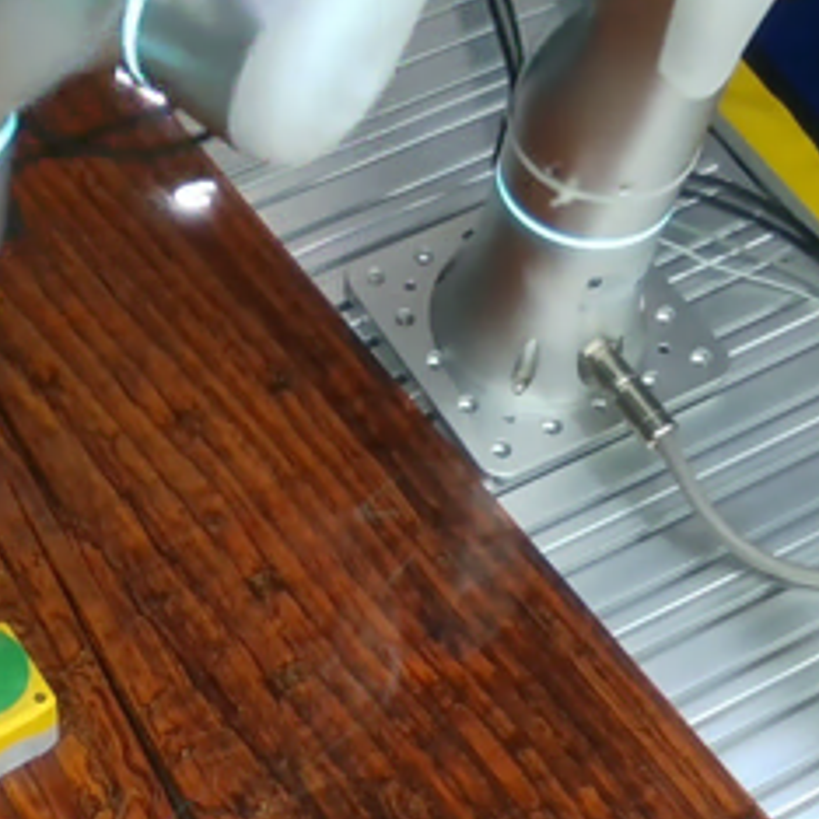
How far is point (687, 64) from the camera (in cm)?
93.3
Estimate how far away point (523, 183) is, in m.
1.071
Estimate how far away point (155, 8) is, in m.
0.651
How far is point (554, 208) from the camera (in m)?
1.061
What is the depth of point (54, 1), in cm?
64.0
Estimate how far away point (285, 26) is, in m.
0.625
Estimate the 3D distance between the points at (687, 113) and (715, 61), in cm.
4.3
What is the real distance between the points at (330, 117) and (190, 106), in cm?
5.9
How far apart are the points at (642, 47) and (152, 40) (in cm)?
40.3
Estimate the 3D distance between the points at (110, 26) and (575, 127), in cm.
44.3
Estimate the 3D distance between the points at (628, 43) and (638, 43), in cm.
0.7
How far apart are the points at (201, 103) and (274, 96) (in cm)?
3.9
